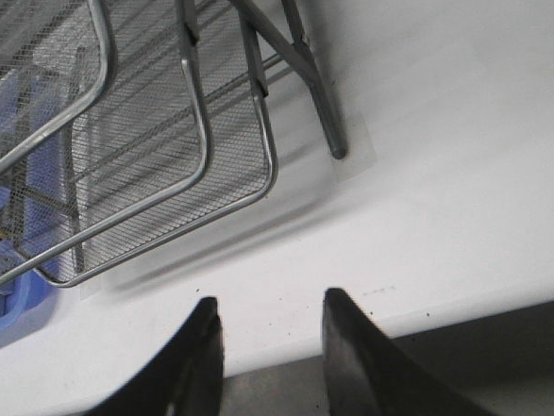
Which has the larger depth value, pixel (42, 3) or pixel (255, 220)? Use a full sentence.
Answer: Of pixel (42, 3) and pixel (255, 220), the camera is farther from pixel (255, 220).
Give me the depth of pixel (246, 194). Use a full sentence.
Answer: Measured from the camera, pixel (246, 194) is 0.290m away.
the depth at pixel (128, 370)? Use a full sentence.
Answer: The distance between the lens and pixel (128, 370) is 0.377m.
At what distance from the camera does pixel (275, 81) appear? Use a full sentence.
Answer: Pixel (275, 81) is at a depth of 0.360m.
How far is pixel (69, 360) located from pixel (255, 220)? Use a full sentence.
Answer: The actual distance between pixel (69, 360) and pixel (255, 220) is close to 0.233m.
